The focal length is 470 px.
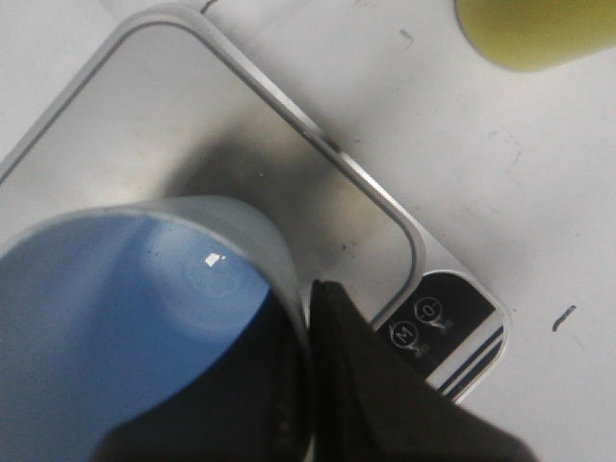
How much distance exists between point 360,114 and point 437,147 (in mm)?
37

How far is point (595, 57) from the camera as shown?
0.205 metres

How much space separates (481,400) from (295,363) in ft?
0.556

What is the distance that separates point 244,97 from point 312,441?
0.118 metres

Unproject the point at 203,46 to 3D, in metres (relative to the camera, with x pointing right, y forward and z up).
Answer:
(-0.037, 0.167, 0.057)

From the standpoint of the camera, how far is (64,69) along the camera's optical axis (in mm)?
201

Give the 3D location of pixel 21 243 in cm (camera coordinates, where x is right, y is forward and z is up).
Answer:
(-7.1, 11.8, -0.8)

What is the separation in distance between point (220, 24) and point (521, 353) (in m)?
0.199

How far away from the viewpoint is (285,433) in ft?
0.207

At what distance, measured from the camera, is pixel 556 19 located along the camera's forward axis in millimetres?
147

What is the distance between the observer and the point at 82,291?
14.2cm

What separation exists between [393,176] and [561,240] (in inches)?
3.20

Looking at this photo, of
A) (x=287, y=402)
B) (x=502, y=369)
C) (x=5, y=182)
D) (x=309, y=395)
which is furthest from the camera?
(x=502, y=369)

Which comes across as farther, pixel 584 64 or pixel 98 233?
pixel 584 64

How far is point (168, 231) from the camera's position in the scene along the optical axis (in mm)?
181

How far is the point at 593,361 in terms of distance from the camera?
0.220 m

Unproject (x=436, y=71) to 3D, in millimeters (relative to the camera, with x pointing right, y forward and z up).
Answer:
(55, 204, 59)

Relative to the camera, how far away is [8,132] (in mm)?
204

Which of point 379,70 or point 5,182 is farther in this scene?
point 379,70

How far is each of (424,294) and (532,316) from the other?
0.060m

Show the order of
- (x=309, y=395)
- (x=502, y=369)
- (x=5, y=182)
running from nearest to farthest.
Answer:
(x=309, y=395)
(x=5, y=182)
(x=502, y=369)

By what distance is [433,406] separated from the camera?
6.8 centimetres

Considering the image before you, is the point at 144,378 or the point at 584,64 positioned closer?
the point at 144,378
